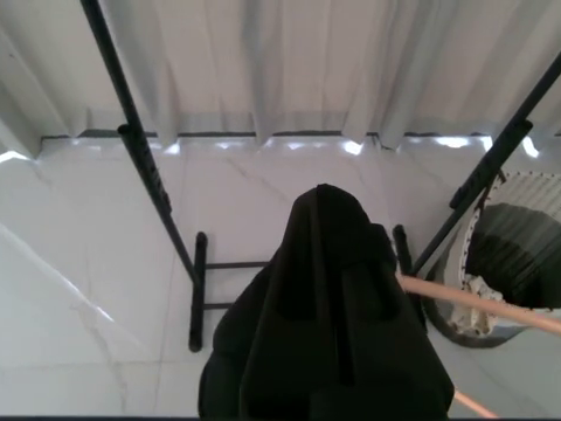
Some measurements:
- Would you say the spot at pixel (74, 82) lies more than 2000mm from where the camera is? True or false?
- False.
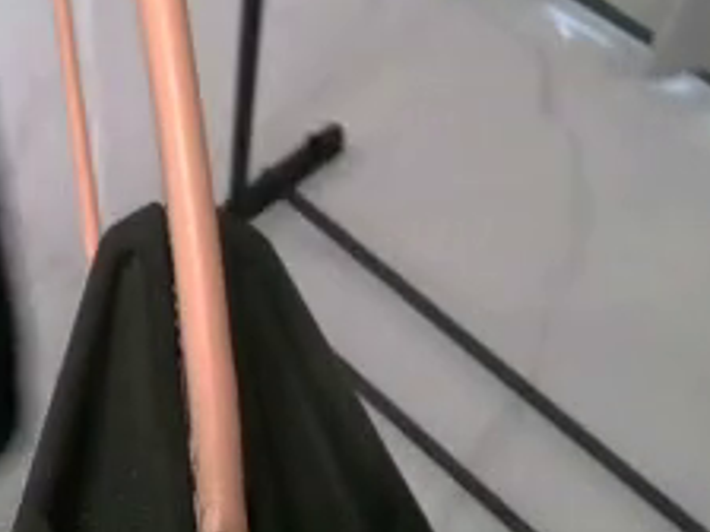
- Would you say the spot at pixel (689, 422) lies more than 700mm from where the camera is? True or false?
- True.
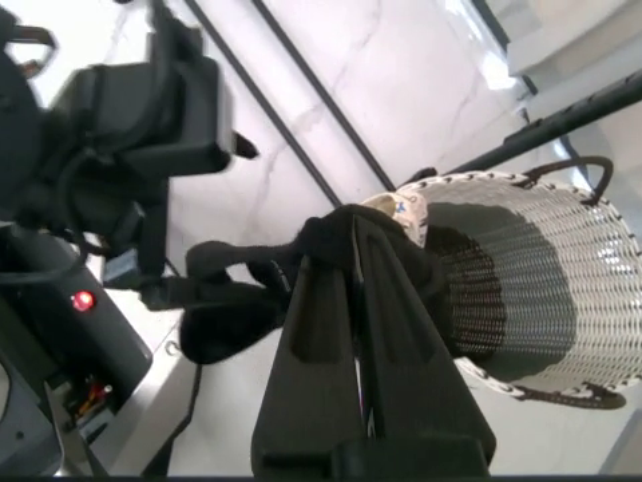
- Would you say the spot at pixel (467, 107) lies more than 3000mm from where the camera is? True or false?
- False.
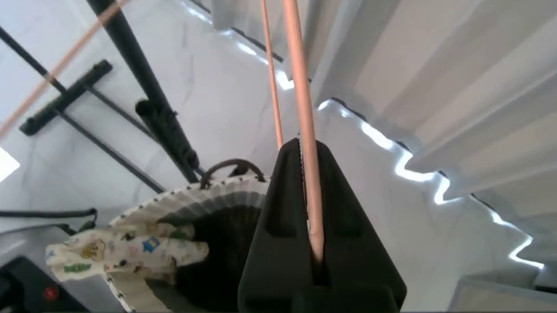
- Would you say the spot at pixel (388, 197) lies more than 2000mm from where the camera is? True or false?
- False.
